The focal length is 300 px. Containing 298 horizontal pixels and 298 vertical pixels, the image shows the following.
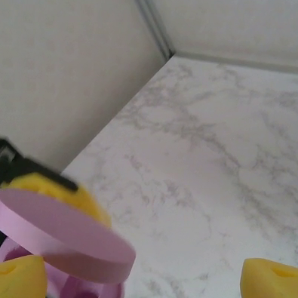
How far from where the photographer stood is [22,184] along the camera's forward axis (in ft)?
0.485

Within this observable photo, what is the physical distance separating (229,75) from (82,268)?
2.214ft

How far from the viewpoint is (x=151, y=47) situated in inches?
35.08

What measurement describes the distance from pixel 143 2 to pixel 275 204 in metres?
0.624

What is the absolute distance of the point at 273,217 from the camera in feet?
1.460

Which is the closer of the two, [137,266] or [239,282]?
[239,282]

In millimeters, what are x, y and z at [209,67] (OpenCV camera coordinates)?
(151, -204, 755)

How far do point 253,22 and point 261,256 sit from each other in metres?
0.470

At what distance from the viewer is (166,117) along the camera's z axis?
0.705 m

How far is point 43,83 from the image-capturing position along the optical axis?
0.717 meters

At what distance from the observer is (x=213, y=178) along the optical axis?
21.17 inches

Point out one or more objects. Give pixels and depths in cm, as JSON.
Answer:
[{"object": "raised lid", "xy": [59, 234], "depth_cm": 9.6}]

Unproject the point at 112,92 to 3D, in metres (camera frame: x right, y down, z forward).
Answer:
(-0.104, -0.162, 0.857)

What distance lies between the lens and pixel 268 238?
429 millimetres

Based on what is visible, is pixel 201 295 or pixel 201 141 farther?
pixel 201 141

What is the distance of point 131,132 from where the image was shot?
28.75 inches

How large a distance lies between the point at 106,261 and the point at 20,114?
686 millimetres

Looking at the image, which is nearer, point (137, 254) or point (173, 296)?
point (173, 296)
